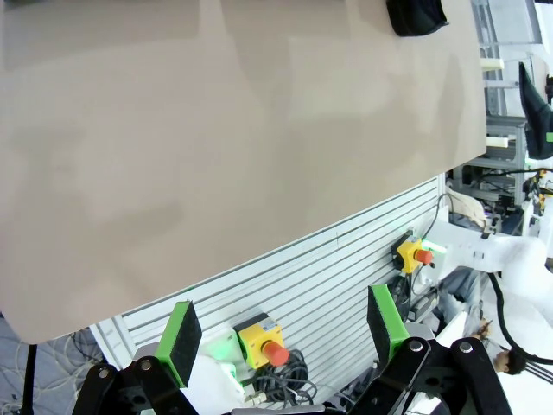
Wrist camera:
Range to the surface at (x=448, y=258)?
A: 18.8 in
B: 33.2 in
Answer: B: 33.2 in
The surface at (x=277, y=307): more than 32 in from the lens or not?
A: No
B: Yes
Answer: A: No
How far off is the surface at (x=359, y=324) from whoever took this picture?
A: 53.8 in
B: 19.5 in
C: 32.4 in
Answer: C: 32.4 in
